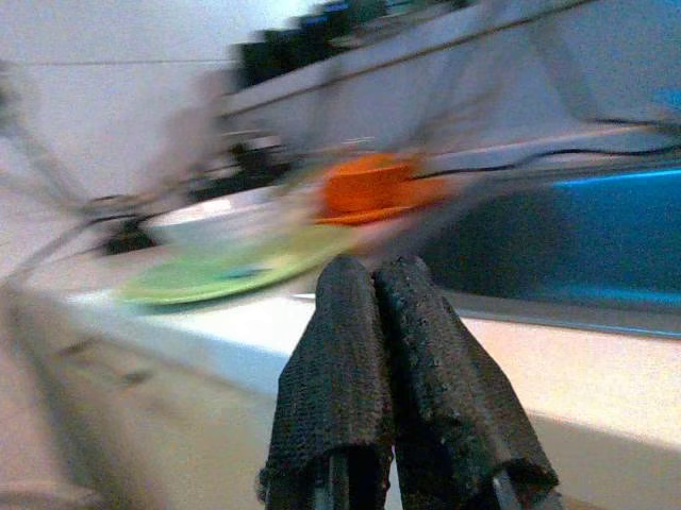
Operator: Camera distance of pixel (169,301)? Use mm.
Robot: 350 mm
Operator: What's the distance to pixel (635,118) from the camera position? Use mm.
Robot: 519 mm
Operator: For this image, determine the depth of pixel (544,30). Use mm.
Robot: 539 mm
Operator: Identify the one closer to the camera: pixel (454,35) or pixel (193,300).
Robot: Pixel (193,300)
